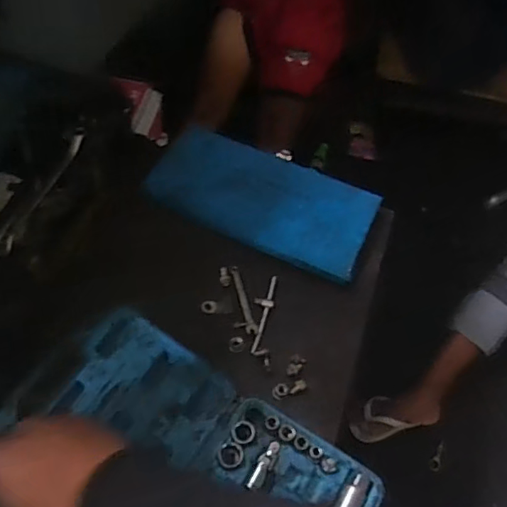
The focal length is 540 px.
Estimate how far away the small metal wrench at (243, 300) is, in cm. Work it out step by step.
Edges: (235, 266), (253, 334)
True size across the line of sight ≈ 9.1 cm
Size in pixels = sqrt((253 - 235)^2 + (334 - 266)^2) = 70 px
Depth = focal length * true size / size in pixels = 540 * 9.1 / 70 = 70.2 cm
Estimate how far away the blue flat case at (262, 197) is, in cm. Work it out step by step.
Edges: (158, 161), (364, 243)
True size across the line of sight ≈ 31.6 cm
Size in pixels = sqrt((364 - 158)^2 + (243 - 161)^2) = 222 px
Depth = focal length * true size / size in pixels = 540 * 31.6 / 222 = 76.9 cm
